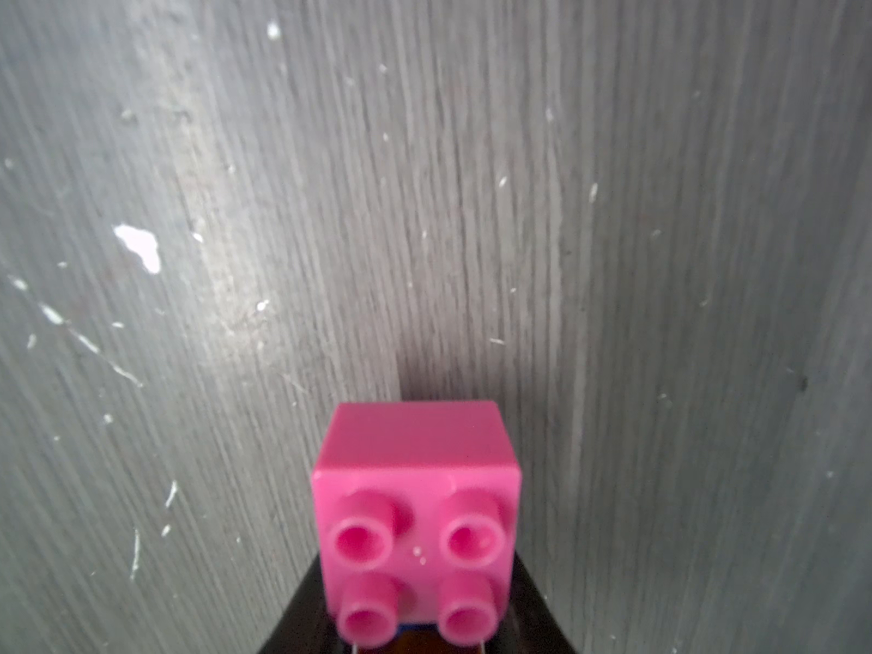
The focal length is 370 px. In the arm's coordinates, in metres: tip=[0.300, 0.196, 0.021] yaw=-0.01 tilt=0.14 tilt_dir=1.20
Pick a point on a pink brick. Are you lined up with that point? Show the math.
Pink brick: pixel (415, 475)
Where the gripper would land: (432, 506)
Offset right in the picture ≈ -0.004 m
Offset up in the picture ≈ 0.041 m
Picture right, in the arm's axes = (cos(yaw), sin(yaw)) = (cos(-0.01), sin(-0.01)) = (1.000, -0.010)
Picture up, in the arm's axes = (-sin(yaw), cos(yaw)) = (0.010, 1.000)
Move = offset right · picture right + offset up · picture up = -0.004 · (1.000, -0.010) + 0.041 · (0.010, 1.000) = (-0.004, 0.041) m
Target = tip + move = (0.300, 0.196) + (-0.004, 0.041) = (0.296, 0.237) m
Distance to move = √((-0.004)² + 0.041²) = 0.041 m
Lined up (within 0.02 m)? 0.041 ≥ 0.02, so no
